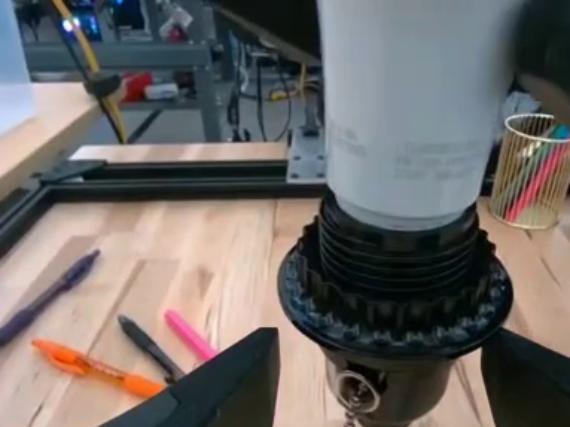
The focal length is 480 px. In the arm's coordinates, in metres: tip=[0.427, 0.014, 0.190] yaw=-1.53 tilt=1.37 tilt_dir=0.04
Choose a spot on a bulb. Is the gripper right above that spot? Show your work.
Bulb: pixel (417, 48)
Spot straight below the gripper: below the image
Error right in the image ≈ 0.002 m
Error up in the image ≈ -0.009 m, after correcting for the viewing angle (in raw pixels, the point is above the landing spot)
Image right, in the arm's axes = (cos(yaw), sin(yaw)) = (cos(-1.53), sin(-1.53)) = (0.041, -0.999)
Image up, in the arm's axes = (-sin(yaw), cos(yaw)) = (0.999, 0.041)
Move = error right × image right + error up × image up = 0.002 × (0.041, -0.999) + (-0.009) × (0.999, 0.041) = (-0.009, -0.002) m
Goal = tip + move = (0.427, 0.014) + (-0.009, -0.002) = (0.418, 0.012) m
Length of the move = √((-0.009)² + (-0.002)²) = 0.009 m
Lined up (within 0.02 m)? 0.009 < 0.02, so yes
